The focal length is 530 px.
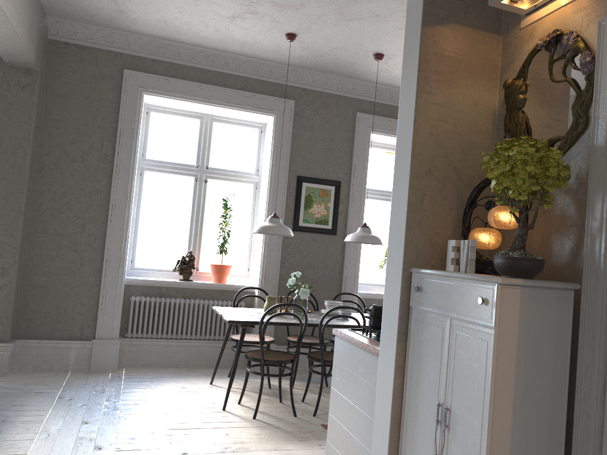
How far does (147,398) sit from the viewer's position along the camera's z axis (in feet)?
14.3

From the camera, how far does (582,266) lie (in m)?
2.04

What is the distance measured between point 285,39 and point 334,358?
3.11m

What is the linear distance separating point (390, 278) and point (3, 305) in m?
3.85

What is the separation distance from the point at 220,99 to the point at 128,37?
105 centimetres

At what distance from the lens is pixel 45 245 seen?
4.97m

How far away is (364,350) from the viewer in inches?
113

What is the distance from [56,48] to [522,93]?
177 inches

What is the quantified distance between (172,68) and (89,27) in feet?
2.71

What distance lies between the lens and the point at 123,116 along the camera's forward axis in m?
5.19

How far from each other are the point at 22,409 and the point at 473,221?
348cm

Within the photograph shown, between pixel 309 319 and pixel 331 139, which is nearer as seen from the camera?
pixel 309 319

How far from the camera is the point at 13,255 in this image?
4.70 m

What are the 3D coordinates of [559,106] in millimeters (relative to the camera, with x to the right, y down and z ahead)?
(991, -512, 2226)

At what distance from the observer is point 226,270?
5.69m

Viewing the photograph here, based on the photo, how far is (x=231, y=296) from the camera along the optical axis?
5.76 meters

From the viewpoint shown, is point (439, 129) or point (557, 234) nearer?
point (557, 234)

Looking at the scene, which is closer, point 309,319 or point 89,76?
point 309,319

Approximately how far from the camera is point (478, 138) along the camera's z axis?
2601 millimetres

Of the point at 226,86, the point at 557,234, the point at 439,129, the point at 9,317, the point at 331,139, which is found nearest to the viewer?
the point at 557,234

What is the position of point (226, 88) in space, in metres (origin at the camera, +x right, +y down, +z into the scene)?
(-1.05, -1.46, 5.53)

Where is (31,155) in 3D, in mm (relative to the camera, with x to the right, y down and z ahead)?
(-2719, -665, 4848)

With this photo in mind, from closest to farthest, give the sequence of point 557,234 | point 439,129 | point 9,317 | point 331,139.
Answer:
1. point 557,234
2. point 439,129
3. point 9,317
4. point 331,139
